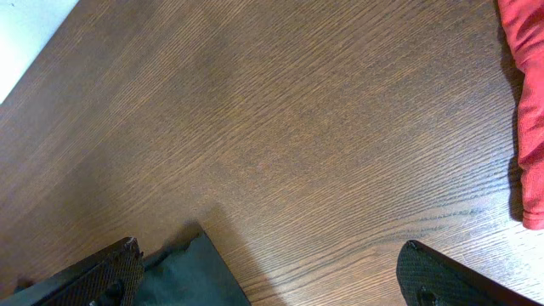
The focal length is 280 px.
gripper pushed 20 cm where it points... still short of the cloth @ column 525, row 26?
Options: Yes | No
No

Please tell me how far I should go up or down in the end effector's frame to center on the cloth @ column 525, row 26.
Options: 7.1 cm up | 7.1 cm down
7.1 cm up

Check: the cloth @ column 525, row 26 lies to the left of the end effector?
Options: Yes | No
No

